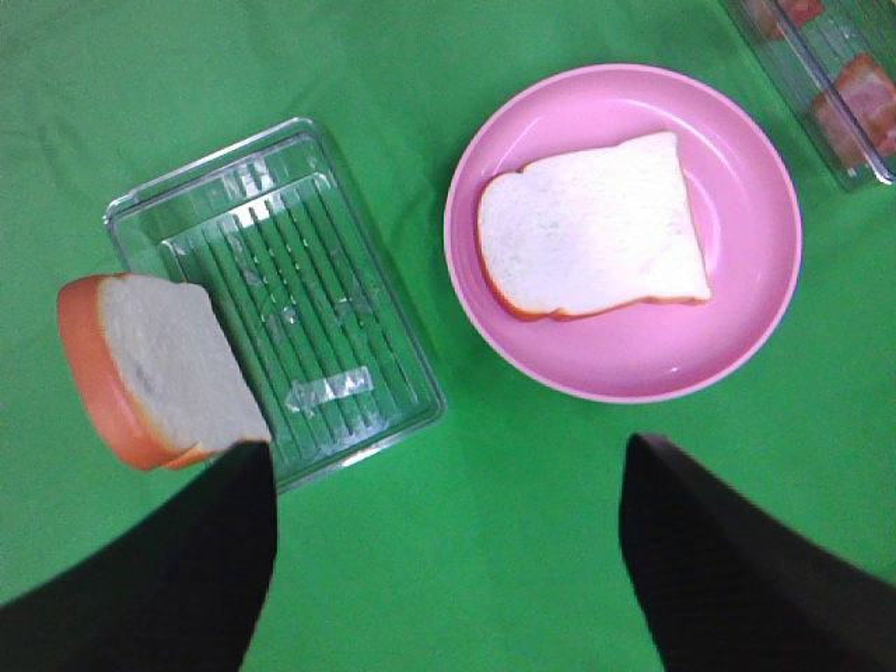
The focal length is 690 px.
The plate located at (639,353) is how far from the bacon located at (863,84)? 190mm
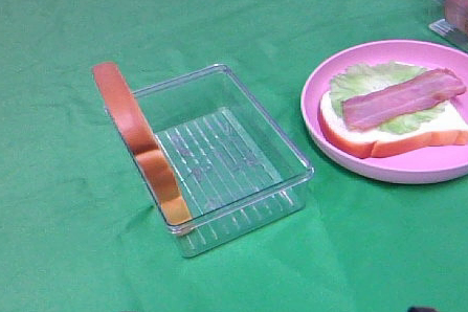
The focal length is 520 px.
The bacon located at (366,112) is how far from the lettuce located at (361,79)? 70mm
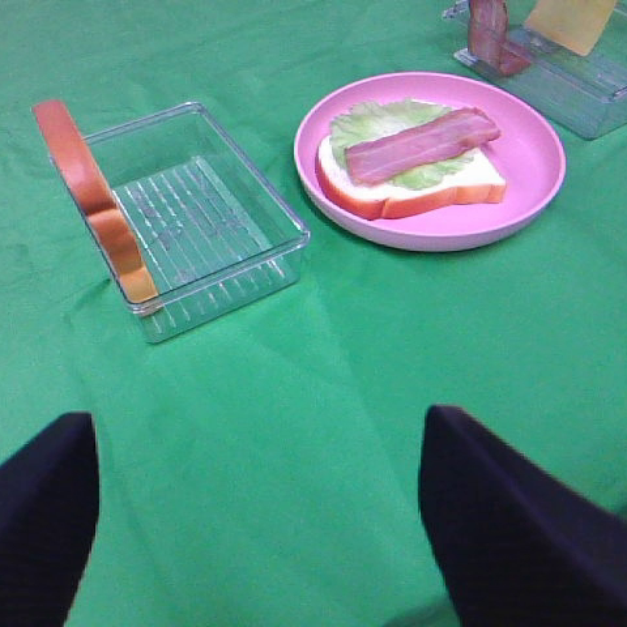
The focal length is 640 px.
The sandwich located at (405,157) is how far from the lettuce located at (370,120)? 68mm
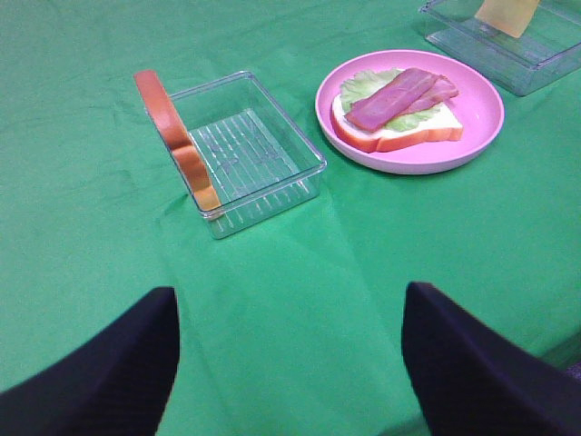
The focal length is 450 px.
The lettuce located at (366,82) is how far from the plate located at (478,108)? 135mm
